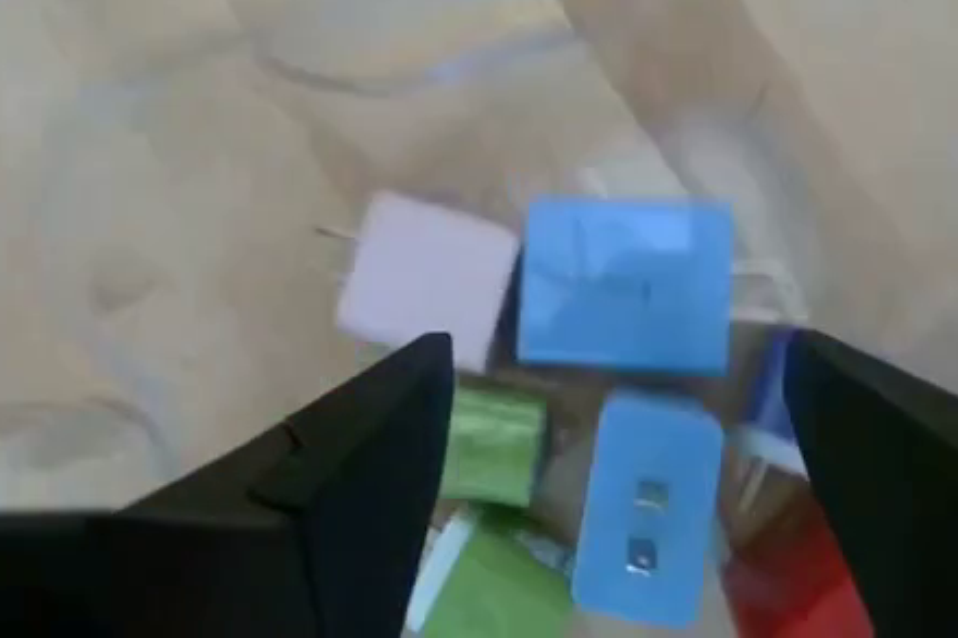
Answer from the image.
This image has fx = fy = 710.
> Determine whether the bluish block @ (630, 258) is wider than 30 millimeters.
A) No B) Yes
B) Yes
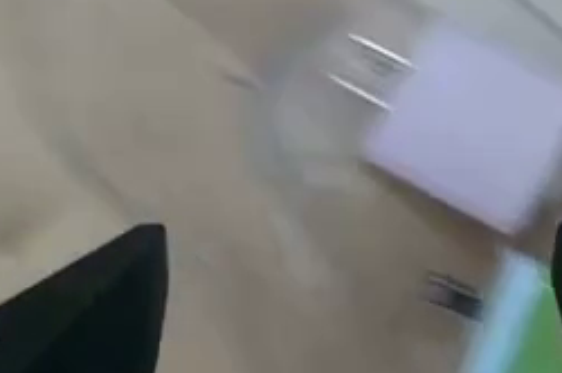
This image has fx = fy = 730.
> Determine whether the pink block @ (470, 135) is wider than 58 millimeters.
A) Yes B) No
B) No
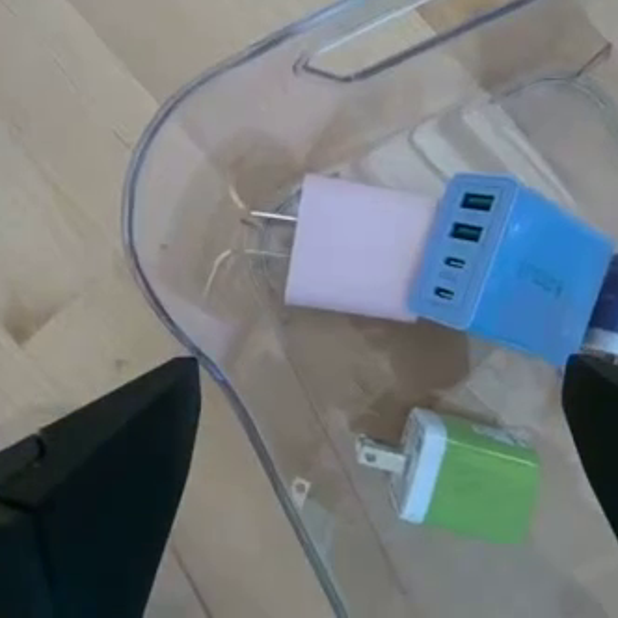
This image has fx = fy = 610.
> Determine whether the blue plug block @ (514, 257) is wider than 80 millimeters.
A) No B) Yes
A) No
